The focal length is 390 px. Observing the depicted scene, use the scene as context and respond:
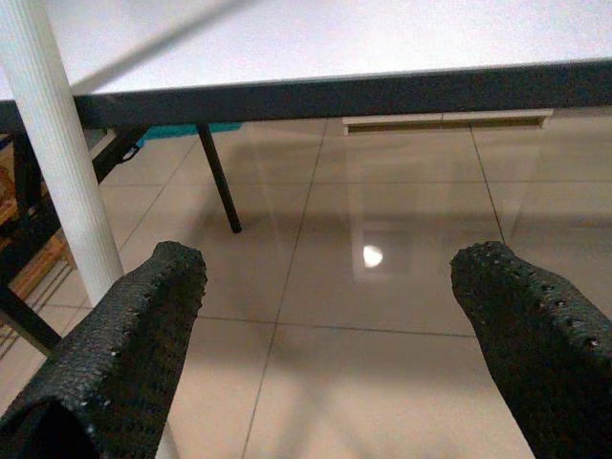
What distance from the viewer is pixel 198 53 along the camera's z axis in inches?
8.16

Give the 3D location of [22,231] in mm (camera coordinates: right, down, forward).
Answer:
(-363, 9, 488)

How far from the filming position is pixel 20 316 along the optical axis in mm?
489

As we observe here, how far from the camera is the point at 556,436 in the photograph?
6.6cm

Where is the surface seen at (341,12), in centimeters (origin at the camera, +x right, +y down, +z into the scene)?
(2.1, -12.2, 21.9)

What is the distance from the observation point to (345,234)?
41.35 inches

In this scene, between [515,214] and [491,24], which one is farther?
[515,214]

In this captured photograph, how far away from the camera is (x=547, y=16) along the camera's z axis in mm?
171

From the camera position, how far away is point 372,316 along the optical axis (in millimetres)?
866

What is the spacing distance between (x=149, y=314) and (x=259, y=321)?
2.827ft

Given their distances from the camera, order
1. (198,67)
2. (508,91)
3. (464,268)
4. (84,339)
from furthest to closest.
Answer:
(198,67), (508,91), (464,268), (84,339)

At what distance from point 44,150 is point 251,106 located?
10.1 cm

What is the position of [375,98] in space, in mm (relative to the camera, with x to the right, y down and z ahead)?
(29, -53, 160)

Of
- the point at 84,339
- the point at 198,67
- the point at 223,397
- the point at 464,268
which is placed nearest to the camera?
the point at 84,339

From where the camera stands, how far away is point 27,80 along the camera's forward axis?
16.6 centimetres

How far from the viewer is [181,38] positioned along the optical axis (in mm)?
229

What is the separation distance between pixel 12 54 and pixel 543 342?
20.9 cm

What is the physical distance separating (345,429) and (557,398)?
0.732 meters

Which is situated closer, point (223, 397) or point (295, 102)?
point (295, 102)

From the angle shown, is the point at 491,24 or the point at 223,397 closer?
the point at 491,24

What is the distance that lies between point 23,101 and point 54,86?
1.5 centimetres

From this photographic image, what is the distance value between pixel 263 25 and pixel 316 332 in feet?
2.401

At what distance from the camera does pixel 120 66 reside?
0.681 feet
